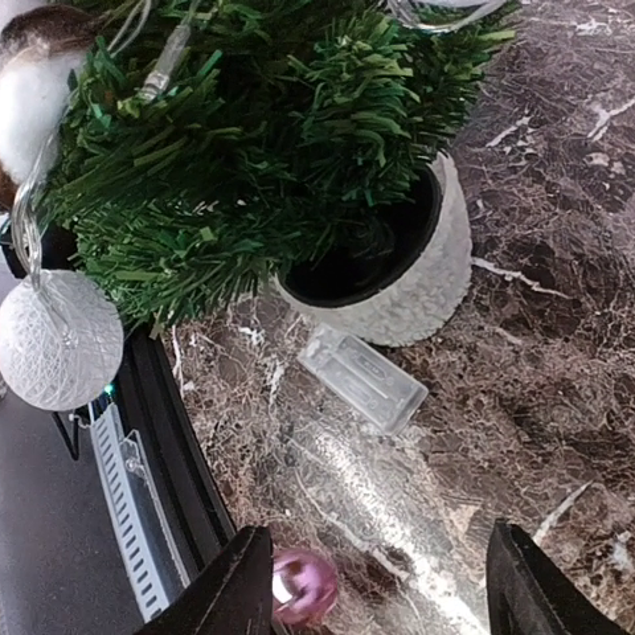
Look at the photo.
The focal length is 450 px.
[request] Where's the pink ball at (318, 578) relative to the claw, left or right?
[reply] left
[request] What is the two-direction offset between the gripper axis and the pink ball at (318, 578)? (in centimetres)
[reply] left 3 centimetres, down 12 centimetres
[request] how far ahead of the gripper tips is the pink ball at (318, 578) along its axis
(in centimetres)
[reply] about 7 centimetres
